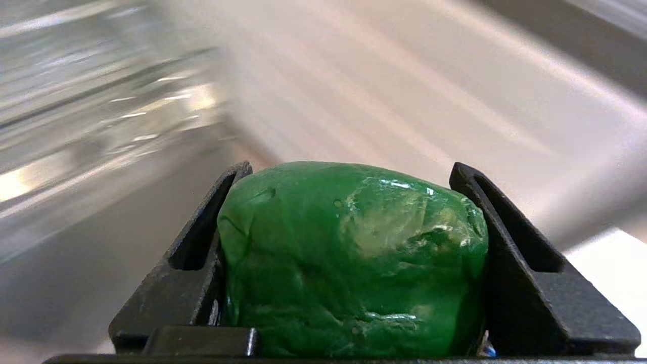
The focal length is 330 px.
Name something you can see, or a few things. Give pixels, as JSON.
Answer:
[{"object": "clear bin", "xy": [101, 117]}]

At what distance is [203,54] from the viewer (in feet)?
1.35
